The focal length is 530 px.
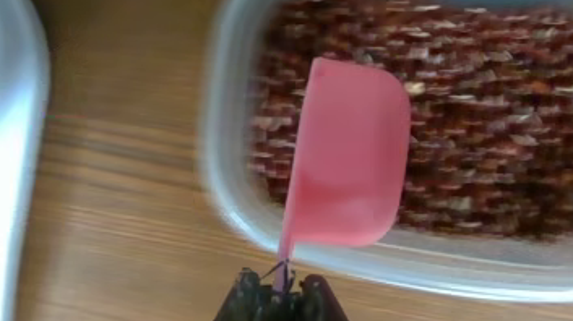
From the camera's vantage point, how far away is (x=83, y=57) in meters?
0.299

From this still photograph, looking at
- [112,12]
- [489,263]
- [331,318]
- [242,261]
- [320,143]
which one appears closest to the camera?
[331,318]

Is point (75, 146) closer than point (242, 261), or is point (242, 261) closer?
point (242, 261)

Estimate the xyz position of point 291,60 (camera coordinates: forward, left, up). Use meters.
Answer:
(0.207, -0.002, 0.040)

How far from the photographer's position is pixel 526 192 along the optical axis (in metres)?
0.201

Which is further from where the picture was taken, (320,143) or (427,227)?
(427,227)

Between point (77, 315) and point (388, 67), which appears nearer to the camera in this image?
point (388, 67)

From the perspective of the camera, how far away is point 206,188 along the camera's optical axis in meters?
0.278

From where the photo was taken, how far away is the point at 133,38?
29.1 centimetres

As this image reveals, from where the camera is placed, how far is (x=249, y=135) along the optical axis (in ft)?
0.683

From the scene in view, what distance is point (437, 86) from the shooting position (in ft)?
0.674

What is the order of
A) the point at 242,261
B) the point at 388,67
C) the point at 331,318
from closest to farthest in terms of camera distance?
the point at 331,318 < the point at 388,67 < the point at 242,261

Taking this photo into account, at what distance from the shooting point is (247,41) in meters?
0.200

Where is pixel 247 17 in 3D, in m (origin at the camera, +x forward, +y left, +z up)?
(0.195, 0.015, 0.054)

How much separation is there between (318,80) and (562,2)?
115 mm

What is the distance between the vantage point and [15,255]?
29.5cm

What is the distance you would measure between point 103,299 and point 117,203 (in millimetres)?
52

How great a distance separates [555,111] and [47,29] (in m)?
0.272

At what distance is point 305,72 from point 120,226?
0.147 m

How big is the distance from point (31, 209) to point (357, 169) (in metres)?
0.248

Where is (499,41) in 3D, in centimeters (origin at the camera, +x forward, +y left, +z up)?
(20.1, -8.3, 4.7)

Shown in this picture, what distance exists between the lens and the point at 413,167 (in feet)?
0.682

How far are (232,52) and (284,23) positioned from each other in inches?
0.99
